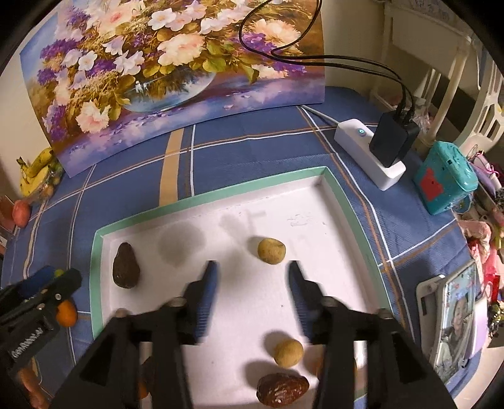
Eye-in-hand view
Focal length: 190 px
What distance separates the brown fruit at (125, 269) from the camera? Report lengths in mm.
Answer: 161 mm.
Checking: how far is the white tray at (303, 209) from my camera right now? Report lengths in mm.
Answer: 202 mm.
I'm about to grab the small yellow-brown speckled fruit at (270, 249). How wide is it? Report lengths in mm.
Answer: 26 mm.
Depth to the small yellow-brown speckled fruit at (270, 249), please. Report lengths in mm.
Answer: 166 mm.
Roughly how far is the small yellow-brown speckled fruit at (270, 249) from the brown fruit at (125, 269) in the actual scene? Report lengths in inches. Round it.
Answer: 6 in.
